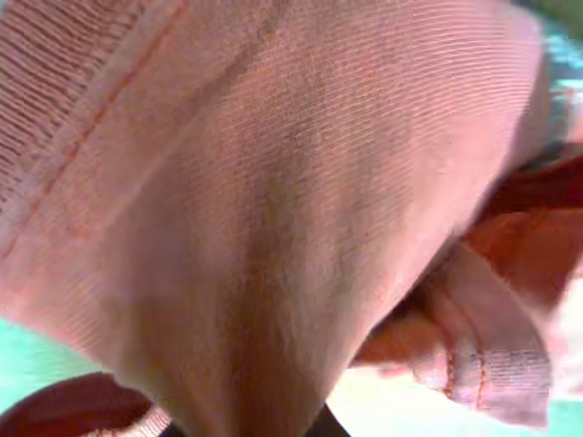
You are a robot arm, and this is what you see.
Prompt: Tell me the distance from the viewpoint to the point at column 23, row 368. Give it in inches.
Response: 8.1

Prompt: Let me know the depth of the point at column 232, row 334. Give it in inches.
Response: 3.3

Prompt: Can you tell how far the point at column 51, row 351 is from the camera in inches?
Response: 8.1

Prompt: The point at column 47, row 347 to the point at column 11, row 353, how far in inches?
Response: 0.8

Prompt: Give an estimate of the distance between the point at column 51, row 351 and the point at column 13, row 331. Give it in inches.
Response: 0.9

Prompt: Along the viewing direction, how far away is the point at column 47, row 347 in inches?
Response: 8.1

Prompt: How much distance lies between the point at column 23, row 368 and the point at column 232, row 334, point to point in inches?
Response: 7.6

